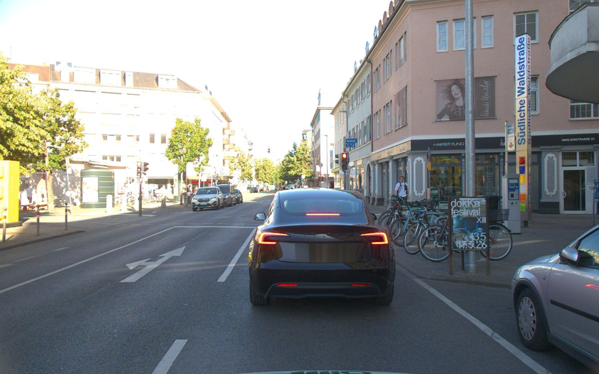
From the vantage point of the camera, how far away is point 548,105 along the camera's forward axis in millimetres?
25273

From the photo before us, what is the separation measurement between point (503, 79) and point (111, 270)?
22.6 meters

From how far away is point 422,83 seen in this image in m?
27.3

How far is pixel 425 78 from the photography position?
1071 inches

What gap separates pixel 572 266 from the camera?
14.0 feet

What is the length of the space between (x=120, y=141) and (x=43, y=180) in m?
47.0

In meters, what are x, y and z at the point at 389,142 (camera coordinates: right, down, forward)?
(5.66, -2.60, 33.53)

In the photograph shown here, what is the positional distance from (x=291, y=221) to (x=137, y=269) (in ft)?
15.0

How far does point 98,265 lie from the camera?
1011 centimetres

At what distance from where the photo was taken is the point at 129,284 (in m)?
7.89

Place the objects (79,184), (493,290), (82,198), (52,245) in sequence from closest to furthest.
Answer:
(493,290), (52,245), (82,198), (79,184)

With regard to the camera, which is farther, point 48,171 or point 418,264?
point 48,171

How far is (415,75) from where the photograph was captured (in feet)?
89.8

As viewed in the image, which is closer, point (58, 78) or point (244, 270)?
point (244, 270)

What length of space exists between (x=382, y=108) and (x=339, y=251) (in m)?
30.9

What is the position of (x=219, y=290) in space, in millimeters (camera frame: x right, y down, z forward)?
(-1250, 1497, 7412)

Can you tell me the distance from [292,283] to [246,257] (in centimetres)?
516

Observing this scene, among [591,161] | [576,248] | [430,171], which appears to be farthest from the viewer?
[430,171]

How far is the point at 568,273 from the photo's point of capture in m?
4.21

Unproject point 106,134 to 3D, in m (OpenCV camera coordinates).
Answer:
(-30.83, -7.39, 78.46)

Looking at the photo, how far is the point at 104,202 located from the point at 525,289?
35.7 m

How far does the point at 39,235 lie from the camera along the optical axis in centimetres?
1661

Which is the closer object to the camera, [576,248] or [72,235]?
[576,248]
